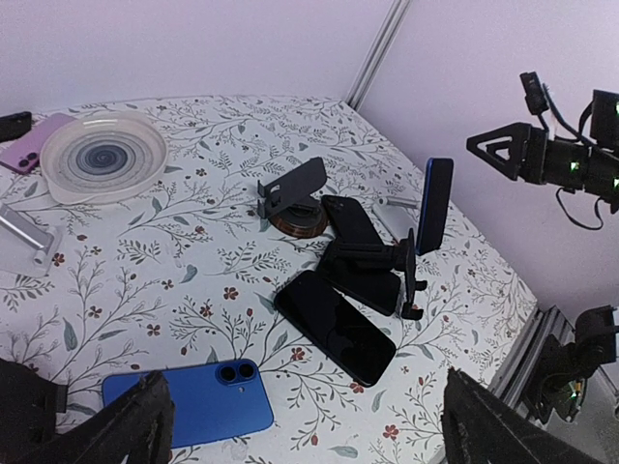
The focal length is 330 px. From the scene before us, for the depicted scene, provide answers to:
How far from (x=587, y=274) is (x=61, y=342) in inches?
33.11

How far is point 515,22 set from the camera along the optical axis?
0.50 m

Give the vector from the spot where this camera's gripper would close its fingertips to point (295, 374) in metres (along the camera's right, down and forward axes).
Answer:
(-0.011, 0.094, 0.212)

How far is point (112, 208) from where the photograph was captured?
357 millimetres

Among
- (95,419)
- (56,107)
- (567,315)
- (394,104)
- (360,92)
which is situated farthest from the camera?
(360,92)

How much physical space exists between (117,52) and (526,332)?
85.7cm

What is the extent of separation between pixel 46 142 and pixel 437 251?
0.63 metres

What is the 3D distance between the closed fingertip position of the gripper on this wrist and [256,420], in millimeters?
205

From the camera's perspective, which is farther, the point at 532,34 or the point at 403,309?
the point at 532,34

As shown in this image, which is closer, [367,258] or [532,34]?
[367,258]

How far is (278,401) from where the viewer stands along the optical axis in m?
0.28

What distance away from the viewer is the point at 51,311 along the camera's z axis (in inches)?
9.74

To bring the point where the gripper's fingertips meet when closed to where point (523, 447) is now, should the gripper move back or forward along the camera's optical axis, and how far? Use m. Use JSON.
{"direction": "back", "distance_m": 0.044}

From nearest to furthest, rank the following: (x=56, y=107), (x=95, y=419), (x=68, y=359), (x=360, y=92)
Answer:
(x=95, y=419)
(x=68, y=359)
(x=56, y=107)
(x=360, y=92)

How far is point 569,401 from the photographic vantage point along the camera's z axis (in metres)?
0.39

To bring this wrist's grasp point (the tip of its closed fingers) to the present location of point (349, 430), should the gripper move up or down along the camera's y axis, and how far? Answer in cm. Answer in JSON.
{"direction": "down", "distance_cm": 14.8}

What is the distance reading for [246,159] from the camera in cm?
51.5

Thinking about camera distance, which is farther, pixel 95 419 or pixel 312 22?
pixel 312 22

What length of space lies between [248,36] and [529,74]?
1.642 ft

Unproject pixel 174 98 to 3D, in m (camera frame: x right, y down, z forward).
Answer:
(-0.255, -0.251, 0.572)

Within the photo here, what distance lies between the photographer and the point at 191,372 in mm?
264

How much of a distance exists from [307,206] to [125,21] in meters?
0.43

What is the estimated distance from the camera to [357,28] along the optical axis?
2.265 feet

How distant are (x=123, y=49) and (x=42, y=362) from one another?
0.49 meters

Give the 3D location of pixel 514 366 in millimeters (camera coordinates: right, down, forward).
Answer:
(322, 216, 411)

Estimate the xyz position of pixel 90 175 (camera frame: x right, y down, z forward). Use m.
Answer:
(-0.280, -0.068, 0.362)

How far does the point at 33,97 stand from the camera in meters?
0.39
